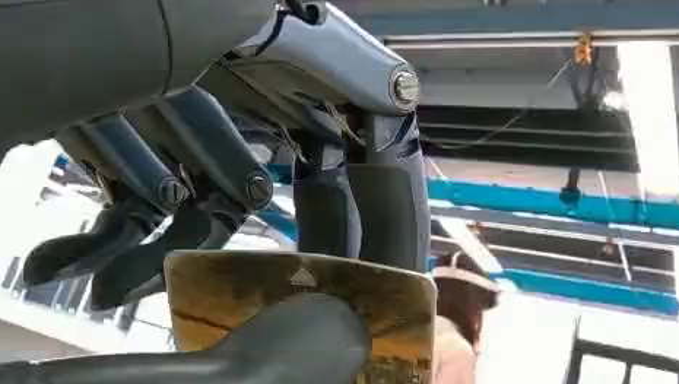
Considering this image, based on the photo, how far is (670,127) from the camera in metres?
2.638

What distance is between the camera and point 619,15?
2.271 m

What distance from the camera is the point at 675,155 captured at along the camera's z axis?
9.208ft

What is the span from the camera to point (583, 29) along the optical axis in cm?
230.2

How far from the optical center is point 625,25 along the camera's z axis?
7.343 ft
